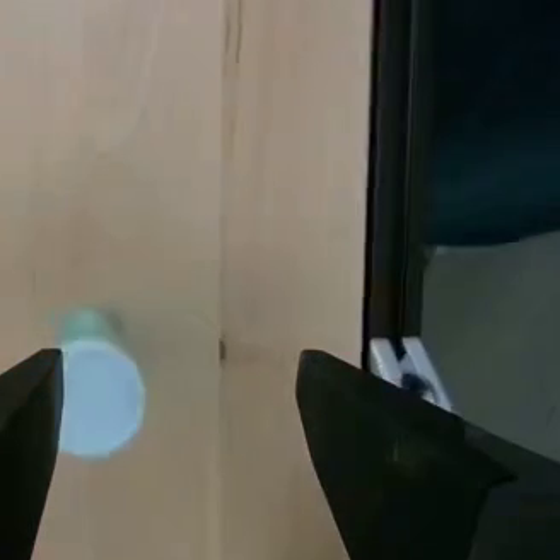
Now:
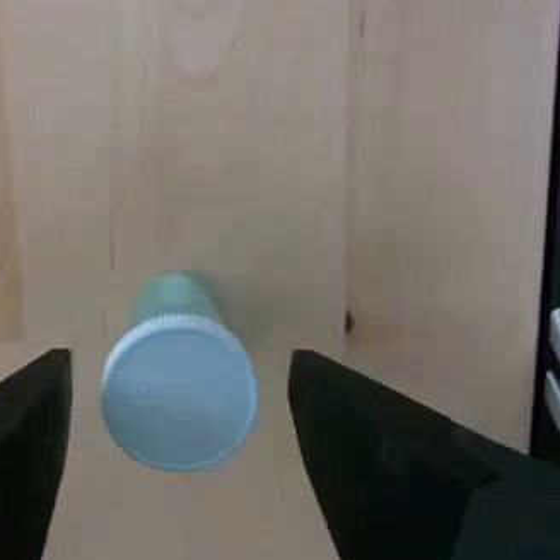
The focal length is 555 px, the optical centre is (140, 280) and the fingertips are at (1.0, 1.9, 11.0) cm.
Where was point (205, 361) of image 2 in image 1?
[112, 379]
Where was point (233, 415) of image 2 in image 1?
[126, 426]
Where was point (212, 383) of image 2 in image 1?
[113, 398]
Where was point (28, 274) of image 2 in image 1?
out of view
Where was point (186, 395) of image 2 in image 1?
[98, 403]
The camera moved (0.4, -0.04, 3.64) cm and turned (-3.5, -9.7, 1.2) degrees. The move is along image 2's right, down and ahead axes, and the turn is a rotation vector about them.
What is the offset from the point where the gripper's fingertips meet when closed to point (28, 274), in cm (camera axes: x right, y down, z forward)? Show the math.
Match in image 1: out of view, so can't triangulate
Estimated depth ≈ 15.9 cm
Right of the camera = (x - centre x) × depth / focal length = (28 - 140) × 15.9 / 555 = -3.2 cm
Down from the camera = (y - centre y) × depth / focal length = (274 - 280) × 15.9 / 555 = -0.2 cm
From the fingertips = (right, down, depth) - fingertips = (-3.2, -0.2, 15.9) - (1.0, 1.9, 11.0) = (-4.2, -2.1, 4.9) cm
Would the fingertips close on that exact spot? no
